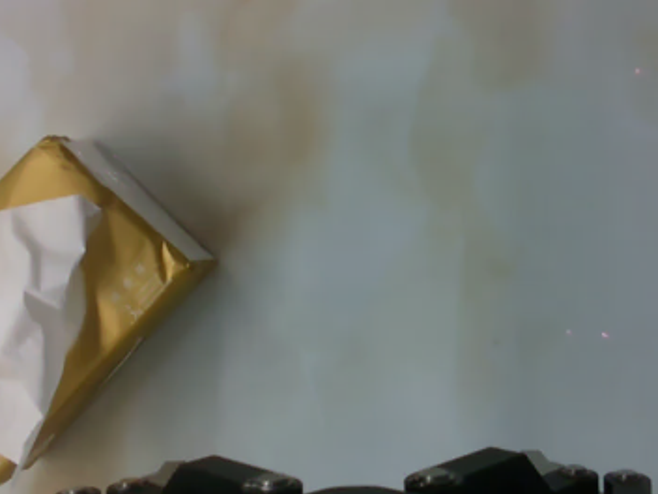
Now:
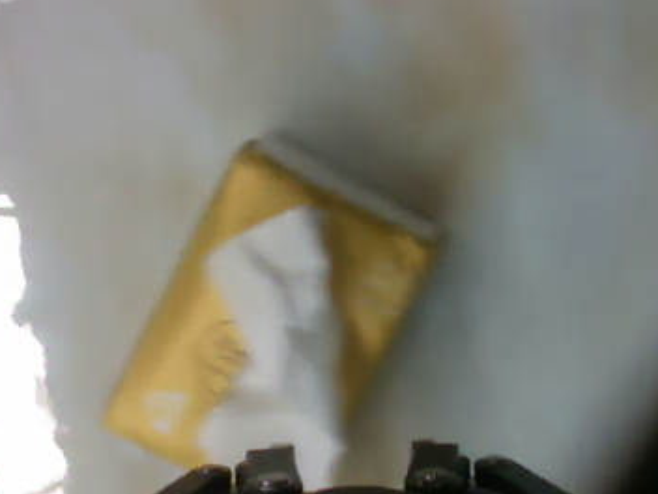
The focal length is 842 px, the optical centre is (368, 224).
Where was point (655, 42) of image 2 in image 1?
[435, 152]
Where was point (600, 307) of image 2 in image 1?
[340, 370]
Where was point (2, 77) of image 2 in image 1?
out of view
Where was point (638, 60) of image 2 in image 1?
[418, 164]
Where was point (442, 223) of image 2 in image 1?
[217, 254]
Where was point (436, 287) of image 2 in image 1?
[201, 316]
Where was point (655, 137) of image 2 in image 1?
[418, 232]
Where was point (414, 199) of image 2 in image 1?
[202, 232]
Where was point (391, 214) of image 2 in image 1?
[168, 232]
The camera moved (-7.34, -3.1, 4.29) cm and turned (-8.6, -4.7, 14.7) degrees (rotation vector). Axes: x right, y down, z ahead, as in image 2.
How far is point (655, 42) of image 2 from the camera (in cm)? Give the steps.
Same point in image 1: (435, 152)
Lens distortion: small
Without the rotation = (435, 152) rotated by (8.6, 4.7, -14.7) degrees = (469, -2)
Shift in x = 469 - 655 = -186 px
Pixels from centre = 469 - 368 = 101 px
Depth = (focal length · move right - pixels from centre · move ahead) / shift = (842 · (-7.34) - 101 · 4.29) / (-186) = (-6180.28 - 433.29) / (-186) = -6613.57 / (-186) = 35.6 cm
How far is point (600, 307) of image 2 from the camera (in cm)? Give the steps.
Same point in image 1: (340, 370)
Lens distortion: small
Without the rotation = (340, 370) rotated by (8.6, 4.7, -14.7) degrees = (430, 237)
Shift in x = 430 - 600 = -170 px
Pixels from centre = 430 - 368 = 62 px
Depth = (focal length · move right - pixels from centre · move ahead) / shift = (842 · (-7.34) - 62 · 4.29) / (-170) = (-6180.28 - 265.98) / (-170) = -6446.26 / (-170) = 37.9 cm
